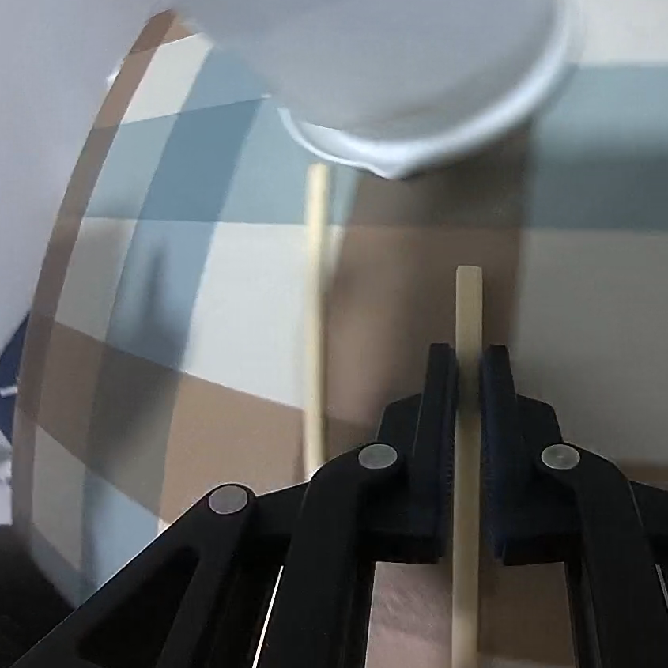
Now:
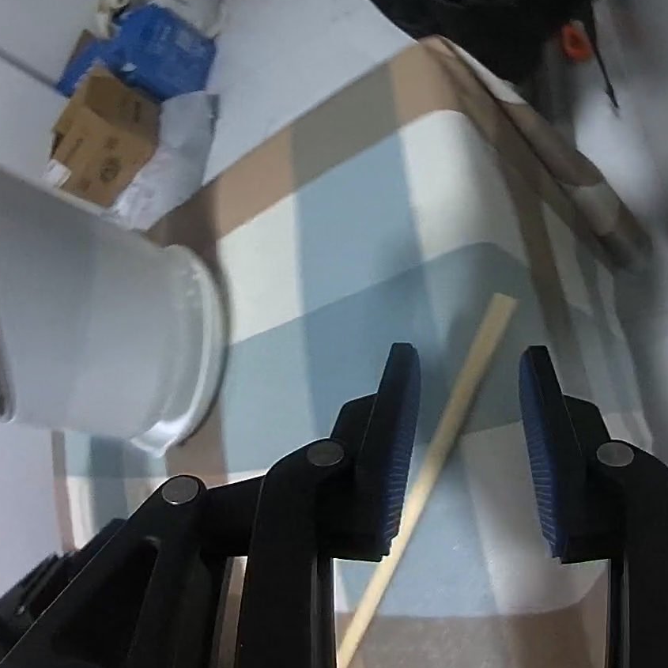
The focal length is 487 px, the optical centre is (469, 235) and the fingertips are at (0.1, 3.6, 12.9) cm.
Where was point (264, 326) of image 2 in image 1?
[651, 58]
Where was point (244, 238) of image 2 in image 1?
out of view
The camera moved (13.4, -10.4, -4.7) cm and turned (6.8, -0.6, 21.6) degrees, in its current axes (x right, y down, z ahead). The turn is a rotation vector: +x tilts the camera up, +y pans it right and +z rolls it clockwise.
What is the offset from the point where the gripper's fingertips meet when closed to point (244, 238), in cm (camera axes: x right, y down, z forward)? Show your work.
Same point in image 1: out of view, so can't triangulate
Estimated depth ≈ 23.3 cm
Right of the camera ≈ -11.6 cm
Down from the camera ≈ 0.2 cm
From the fingertips = (right, down, depth) − fingertips = (-11.6, 0.2, 23.3) − (0.1, 3.6, 12.9) = (-11.7, -3.4, 10.4) cm
Would closing now pinch that exact spot? no
